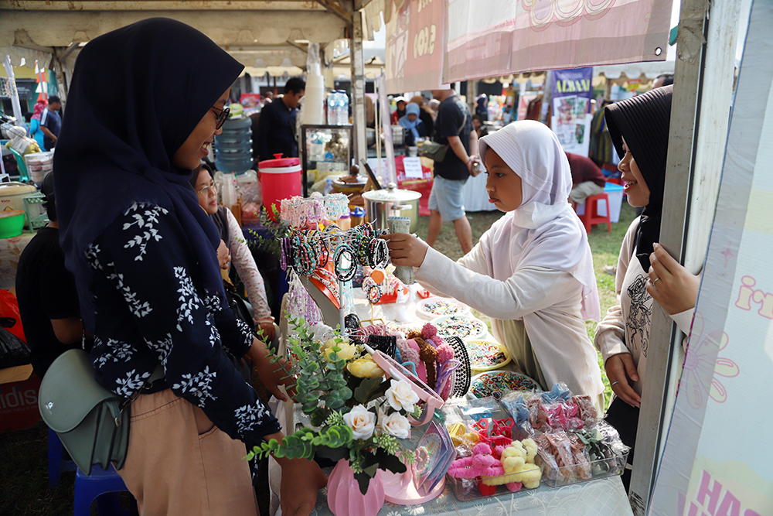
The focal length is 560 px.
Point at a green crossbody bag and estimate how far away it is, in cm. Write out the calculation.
Pixel: (86, 411)
Edges: (56, 359), (118, 469)
Size in the image = sqrt((118 - 56)**2 + (469 - 359)**2) = 126 px
Actual size ~ 22.2 cm
Depth = focal length * actual size / size in the image = 560 * 22.2 / 126 = 98.7 cm
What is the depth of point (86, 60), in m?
0.922
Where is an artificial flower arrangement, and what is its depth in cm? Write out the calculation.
Pixel: (346, 408)
Edges: (291, 319), (396, 473)
Size in the image = sqrt((396 - 291)**2 + (473 - 319)**2) = 186 px
Actual size ~ 31.0 cm
Depth = focal length * actual size / size in the image = 560 * 31.0 / 186 = 93.3 cm
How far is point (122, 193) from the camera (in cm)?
87.5
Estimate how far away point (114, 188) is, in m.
0.879
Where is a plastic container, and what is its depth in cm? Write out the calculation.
Pixel: (584, 475)
Edges: (542, 476), (624, 464)
Size in the image = sqrt((624 - 542)**2 + (476 - 464)**2) = 83 px
Actual size ~ 16.2 cm
Depth = focal length * actual size / size in the image = 560 * 16.2 / 83 = 109.3 cm
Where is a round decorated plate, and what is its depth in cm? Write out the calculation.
Pixel: (500, 384)
Edges: (470, 385), (535, 381)
Size in the image = sqrt((535 - 470)**2 + (385 - 381)**2) = 65 px
Actual size ~ 17.7 cm
Depth = focal length * actual size / size in the image = 560 * 17.7 / 65 = 152.5 cm
